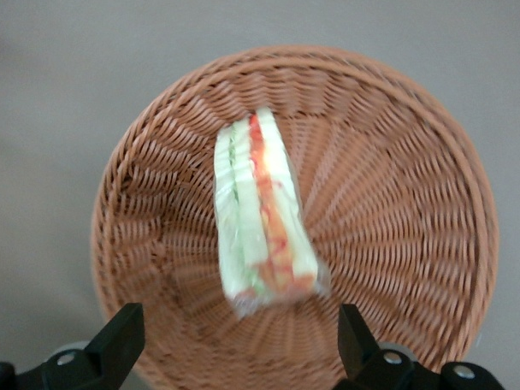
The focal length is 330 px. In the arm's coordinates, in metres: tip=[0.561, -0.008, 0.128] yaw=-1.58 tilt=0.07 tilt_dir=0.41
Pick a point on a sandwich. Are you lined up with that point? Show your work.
Sandwich: pixel (262, 221)
Where the gripper would land: (243, 309)
Offset right in the picture ~ 0.009 m
Offset up in the picture ~ 0.040 m
Picture right, in the arm's axes = (cos(yaw), sin(yaw)) = (cos(-1.58), sin(-1.58)) = (-0.009, -1.000)
Picture up, in the arm's axes = (-sin(yaw), cos(yaw)) = (1.000, -0.009)
Move = offset right * picture right + offset up * picture up = 0.009 * (-0.009, -1.000) + 0.040 * (1.000, -0.009) = (0.040, -0.009) m
Target = tip + move = (0.561, -0.008) + (0.040, -0.009) = (0.601, -0.017) m
Length of the move = sqrt(0.040**2 + (-0.009)**2) = 0.041 m
Lined up (within 0.02 m)? 0.041 >= 0.02, so no
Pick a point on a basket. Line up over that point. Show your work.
Basket: pixel (403, 208)
Where the gripper would land: (243, 309)
Offset right in the picture ~ 0.121 m
Offset up in the picture ~ 0.035 m
Picture right, in the arm's axes = (cos(yaw), sin(yaw)) = (cos(-1.58), sin(-1.58)) = (-0.009, -1.000)
Picture up, in the arm's axes = (-sin(yaw), cos(yaw)) = (1.000, -0.009)
Move = offset right * picture right + offset up * picture up = 0.121 * (-0.009, -1.000) + 0.035 * (1.000, -0.009) = (0.034, -0.121) m
Target = tip + move = (0.561, -0.008) + (0.034, -0.121) = (0.595, -0.129) m
Length of the move = sqrt(0.034**2 + (-0.121)**2) = 0.126 m
Lined up before moving (within 0.02 m)? 0.126 >= 0.02, so no
